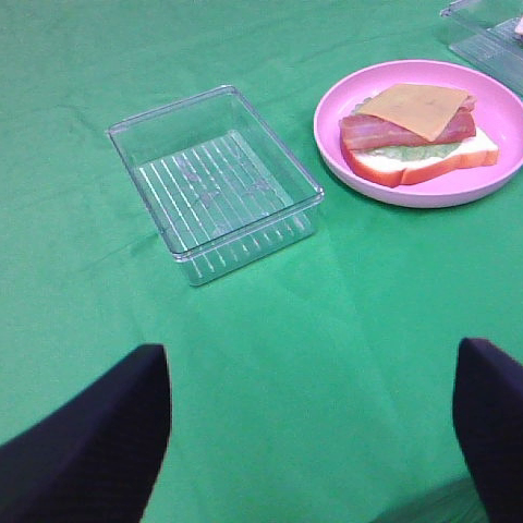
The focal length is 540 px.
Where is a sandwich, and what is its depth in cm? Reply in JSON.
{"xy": [414, 133], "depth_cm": 51.0}
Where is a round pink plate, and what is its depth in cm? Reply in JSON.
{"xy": [501, 113], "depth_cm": 55.0}
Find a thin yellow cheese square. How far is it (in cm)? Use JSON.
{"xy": [424, 109], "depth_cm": 53.2}
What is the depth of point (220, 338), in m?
0.410
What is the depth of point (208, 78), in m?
0.645
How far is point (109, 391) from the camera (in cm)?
9.3
